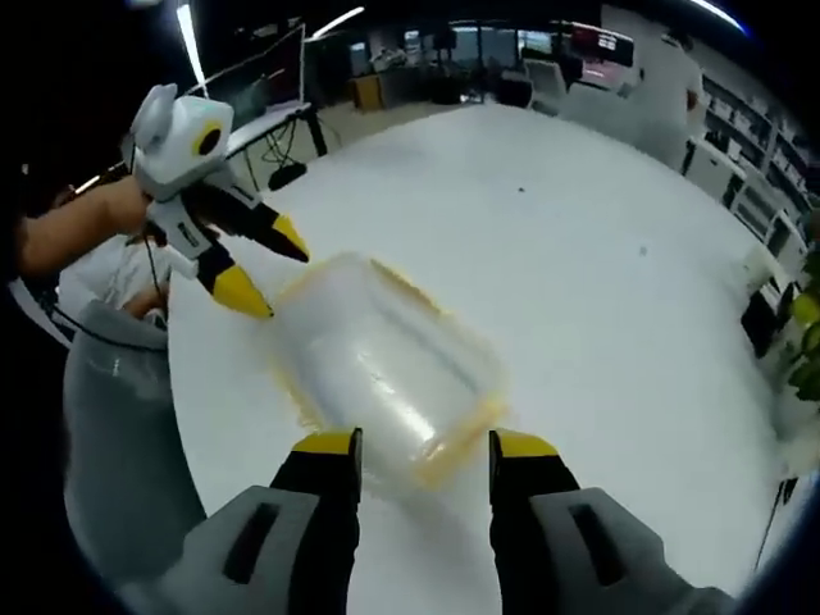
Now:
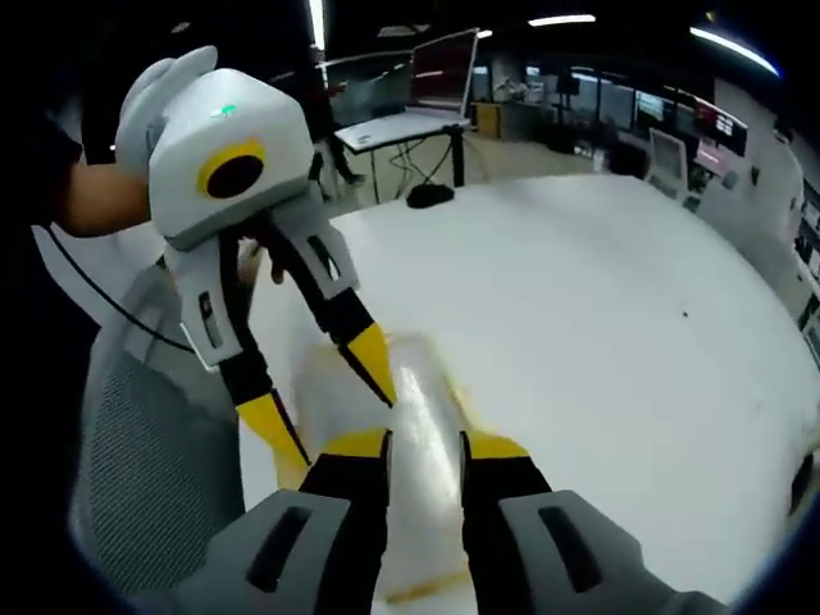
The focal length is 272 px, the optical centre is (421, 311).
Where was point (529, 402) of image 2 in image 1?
[350, 289]
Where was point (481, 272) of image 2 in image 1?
[319, 216]
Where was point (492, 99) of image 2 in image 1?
[373, 71]
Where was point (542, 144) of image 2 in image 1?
[426, 101]
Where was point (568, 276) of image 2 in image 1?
[393, 194]
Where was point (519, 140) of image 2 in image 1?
[402, 103]
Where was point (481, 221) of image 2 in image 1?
[326, 180]
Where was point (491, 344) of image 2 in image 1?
[322, 260]
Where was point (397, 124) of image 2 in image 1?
[256, 126]
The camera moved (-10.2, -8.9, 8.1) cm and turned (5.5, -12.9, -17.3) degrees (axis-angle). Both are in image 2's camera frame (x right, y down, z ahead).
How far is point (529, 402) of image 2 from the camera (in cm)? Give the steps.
In image 1: (350, 289)
Lens distortion: too large to triangulate
Depth by eye ≈ 21.9 cm
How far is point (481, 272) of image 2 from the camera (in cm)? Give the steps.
In image 1: (319, 216)
Lens distortion: too large to triangulate
Depth by eye ≈ 34.8 cm
